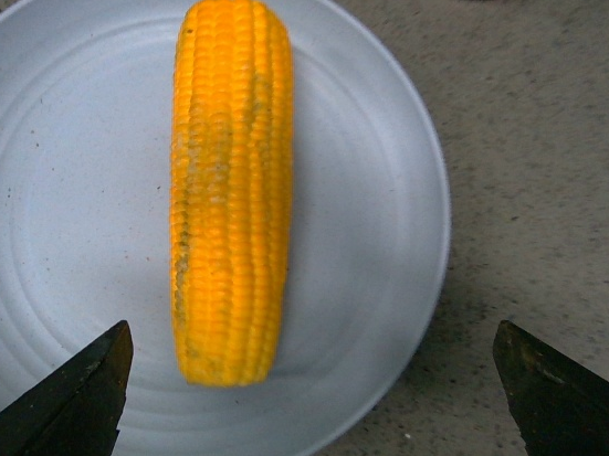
Question: Should the jaws be shifted right to match up with the plate @ (43, 124)? (Y/N)
Answer: N

Question: Should you shift left or right to be lined up with the corn @ (232, 91)? Answer in a sentence.
Answer: The corn @ (232, 91) is positioned to the gripper's left.

Question: if the hand moves 210 mm straight ahead, does it still fall short of the plate @ (43, 124)
(Y/N)
Answer: N

Question: From the camera's perspective on the wrist, up or down to point at the plate @ (43, 124)? Answer in a sentence.
Answer: In the wrist camera frame, the gripper points at the plate @ (43, 124) by going up.

Question: Before grasping, in my camera's picture, do I need to go up or down to point straight at the corn @ (232, 91)? Answer in a sentence.
Answer: In the camera picture, the jaws need to travel toward the corn @ (232, 91) by going up.

Question: Say the depth of the corn @ (232, 91). Answer in a sentence.
Answer: The corn @ (232, 91) has a depth from the camera of 156 mm.

